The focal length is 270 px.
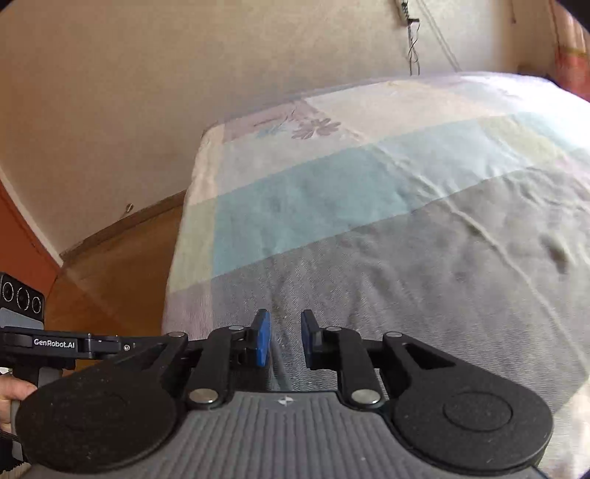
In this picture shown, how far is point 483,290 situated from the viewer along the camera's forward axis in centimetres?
17.8

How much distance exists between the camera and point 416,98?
20.49 inches

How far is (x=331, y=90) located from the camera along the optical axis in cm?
70.7

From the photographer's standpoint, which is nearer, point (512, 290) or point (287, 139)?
point (512, 290)

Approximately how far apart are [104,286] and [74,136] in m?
0.851

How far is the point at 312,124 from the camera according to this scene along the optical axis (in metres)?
0.524

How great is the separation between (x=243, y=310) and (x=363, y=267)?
4.48 inches

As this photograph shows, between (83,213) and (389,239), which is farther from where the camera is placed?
(83,213)

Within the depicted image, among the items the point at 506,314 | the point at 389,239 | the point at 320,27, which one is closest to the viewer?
the point at 506,314

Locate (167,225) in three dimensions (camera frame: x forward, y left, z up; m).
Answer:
(1.351, 0.624, 0.149)

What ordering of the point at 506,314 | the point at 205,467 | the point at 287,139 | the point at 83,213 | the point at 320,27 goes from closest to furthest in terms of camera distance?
the point at 205,467 → the point at 506,314 → the point at 287,139 → the point at 320,27 → the point at 83,213

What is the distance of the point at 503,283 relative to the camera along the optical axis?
0.573 feet

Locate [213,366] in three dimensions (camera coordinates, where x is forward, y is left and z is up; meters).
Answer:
(0.069, 0.020, -0.031)

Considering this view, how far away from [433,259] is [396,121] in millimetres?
344

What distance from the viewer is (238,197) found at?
384 millimetres

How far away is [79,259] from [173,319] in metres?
1.747

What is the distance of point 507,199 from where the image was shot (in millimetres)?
234

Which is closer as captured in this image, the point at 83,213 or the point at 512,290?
the point at 512,290

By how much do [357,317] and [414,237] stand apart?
101mm

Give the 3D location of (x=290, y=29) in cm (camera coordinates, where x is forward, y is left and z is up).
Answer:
(99.7, -2.3, 107.9)

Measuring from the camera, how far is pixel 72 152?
1122mm

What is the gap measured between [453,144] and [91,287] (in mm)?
1585

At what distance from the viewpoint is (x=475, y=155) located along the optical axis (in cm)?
30.7
